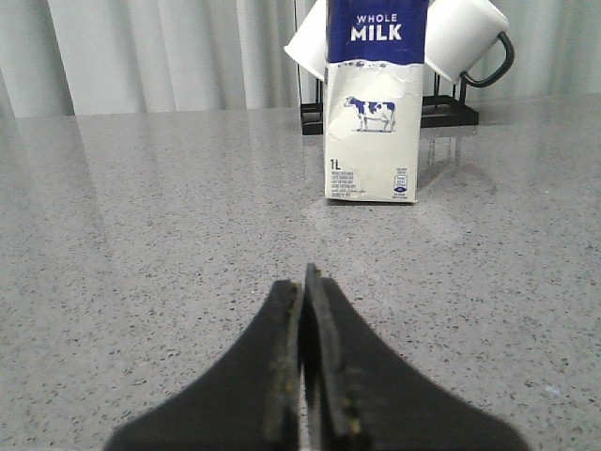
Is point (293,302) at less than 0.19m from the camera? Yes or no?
Yes.
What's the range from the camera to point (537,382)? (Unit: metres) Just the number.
0.201
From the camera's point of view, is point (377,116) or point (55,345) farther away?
point (377,116)
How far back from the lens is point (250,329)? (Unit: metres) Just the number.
0.092
